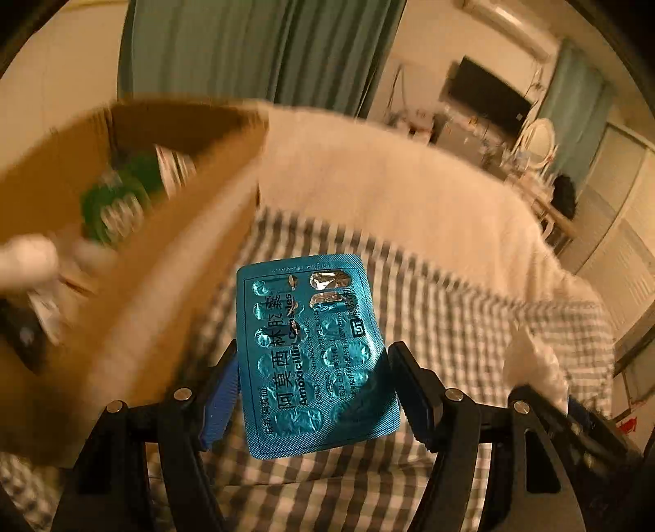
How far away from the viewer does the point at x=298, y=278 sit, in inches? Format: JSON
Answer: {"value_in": 4.8}
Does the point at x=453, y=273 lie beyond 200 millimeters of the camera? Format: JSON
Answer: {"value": true}
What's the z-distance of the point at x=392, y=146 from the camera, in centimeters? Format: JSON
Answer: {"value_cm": 42.0}
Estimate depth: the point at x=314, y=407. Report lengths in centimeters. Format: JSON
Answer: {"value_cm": 9.5}
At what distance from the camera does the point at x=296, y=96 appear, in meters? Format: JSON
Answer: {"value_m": 1.796}
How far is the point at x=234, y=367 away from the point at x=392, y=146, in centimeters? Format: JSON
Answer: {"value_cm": 46.8}
